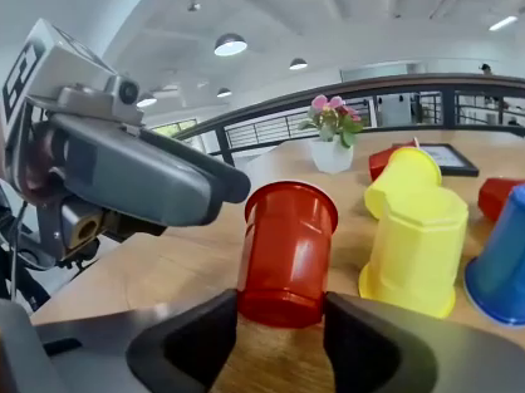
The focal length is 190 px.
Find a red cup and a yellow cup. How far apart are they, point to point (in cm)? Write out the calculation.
Red cup: pixel (293, 220), depth ≈ 10.9 cm
Yellow cup: pixel (410, 271), depth ≈ 8.9 cm
Difference in the image plane ≈ 7.0 cm
Depth difference = 10.9 - 8.9 = 2.0 cm
Distance = √(difference in the image plane² + depth difference²) = √(7.0² + 2.0²) = 7.3 cm
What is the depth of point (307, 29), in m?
3.84
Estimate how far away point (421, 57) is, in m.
3.70
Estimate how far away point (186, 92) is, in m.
4.71
